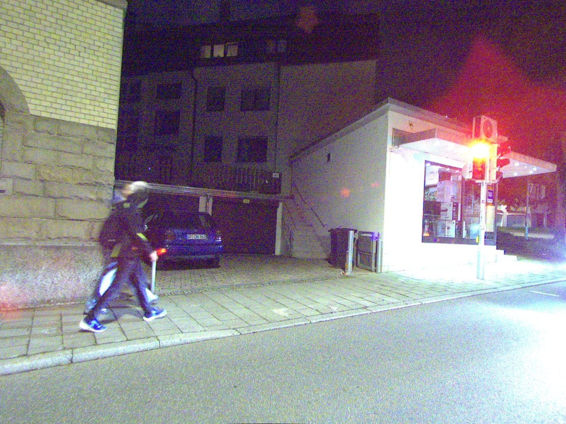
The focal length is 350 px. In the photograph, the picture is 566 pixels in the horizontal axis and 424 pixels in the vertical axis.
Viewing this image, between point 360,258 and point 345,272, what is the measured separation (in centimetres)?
169

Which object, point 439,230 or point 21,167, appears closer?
point 21,167

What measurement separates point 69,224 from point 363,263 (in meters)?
6.93

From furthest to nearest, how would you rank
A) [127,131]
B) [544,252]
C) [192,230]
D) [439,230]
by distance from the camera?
1. [127,131]
2. [544,252]
3. [439,230]
4. [192,230]

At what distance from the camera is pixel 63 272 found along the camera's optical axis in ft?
16.7

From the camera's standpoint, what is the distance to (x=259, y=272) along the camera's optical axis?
8.04m

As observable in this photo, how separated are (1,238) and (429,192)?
11.8 meters

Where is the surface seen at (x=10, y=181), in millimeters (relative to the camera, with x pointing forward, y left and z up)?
(4826, 3901, 415)

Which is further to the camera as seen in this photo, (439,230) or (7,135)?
(439,230)

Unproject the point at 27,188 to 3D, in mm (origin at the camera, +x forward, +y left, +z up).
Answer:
(4926, 3728, 331)

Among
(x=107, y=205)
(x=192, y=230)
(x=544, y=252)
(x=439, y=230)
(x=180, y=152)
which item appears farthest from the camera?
(x=180, y=152)

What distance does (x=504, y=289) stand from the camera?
7.45 metres

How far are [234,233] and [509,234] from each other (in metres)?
20.2

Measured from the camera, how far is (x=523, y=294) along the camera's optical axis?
7.13 m

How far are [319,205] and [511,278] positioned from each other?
20.8ft

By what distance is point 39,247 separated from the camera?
4.99 metres

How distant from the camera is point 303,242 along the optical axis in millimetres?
12835

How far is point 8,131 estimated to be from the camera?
4780mm

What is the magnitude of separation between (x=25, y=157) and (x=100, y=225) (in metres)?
2.05

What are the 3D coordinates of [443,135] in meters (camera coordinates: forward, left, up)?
(8.44, -3.80, 1.75)

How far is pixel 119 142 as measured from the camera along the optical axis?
20.7 metres

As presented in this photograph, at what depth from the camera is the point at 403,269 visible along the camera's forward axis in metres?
9.24

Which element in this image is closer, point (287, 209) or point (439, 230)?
point (439, 230)
